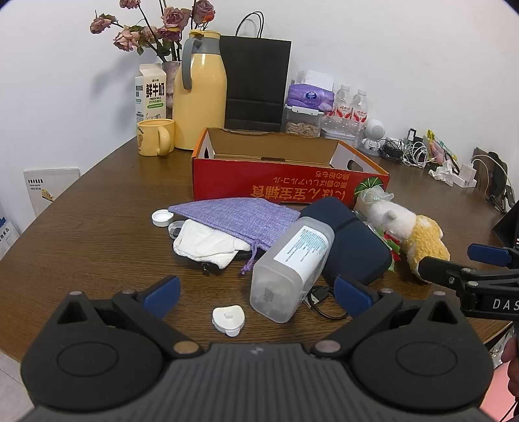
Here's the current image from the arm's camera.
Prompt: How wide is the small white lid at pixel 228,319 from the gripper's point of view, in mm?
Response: roughly 27 mm

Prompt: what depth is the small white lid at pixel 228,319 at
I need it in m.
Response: roughly 0.187 m

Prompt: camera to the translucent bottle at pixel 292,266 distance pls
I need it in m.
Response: roughly 0.174 m

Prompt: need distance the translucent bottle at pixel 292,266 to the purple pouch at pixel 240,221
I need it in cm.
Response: roughly 10.7 cm

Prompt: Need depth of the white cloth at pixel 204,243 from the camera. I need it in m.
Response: roughly 0.232 m

